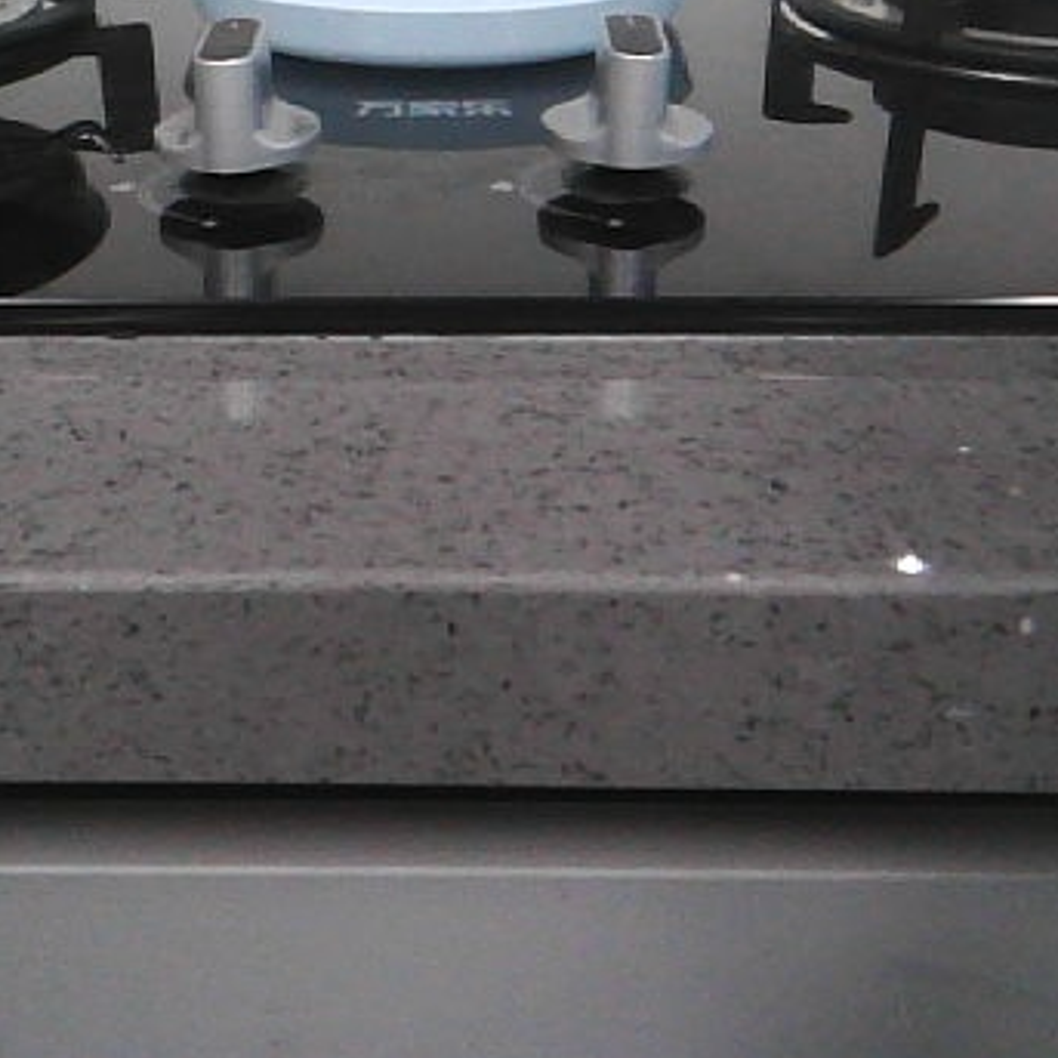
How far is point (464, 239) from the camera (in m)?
0.856
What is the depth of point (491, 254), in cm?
85.8
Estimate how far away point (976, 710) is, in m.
0.240
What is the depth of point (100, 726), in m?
0.245
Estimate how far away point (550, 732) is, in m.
0.244
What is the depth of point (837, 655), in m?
0.237
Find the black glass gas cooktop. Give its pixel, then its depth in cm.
(430, 202), 84.8 cm
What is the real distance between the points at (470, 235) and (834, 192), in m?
0.201
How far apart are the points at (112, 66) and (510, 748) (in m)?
0.377
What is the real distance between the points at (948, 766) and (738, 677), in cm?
3.9
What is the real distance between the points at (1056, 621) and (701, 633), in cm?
5.4
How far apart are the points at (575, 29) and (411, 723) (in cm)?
27.2
